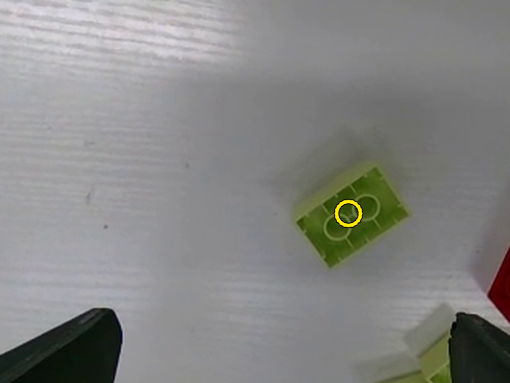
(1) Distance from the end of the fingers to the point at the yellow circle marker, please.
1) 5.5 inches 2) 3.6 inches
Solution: 1) 5.5 inches
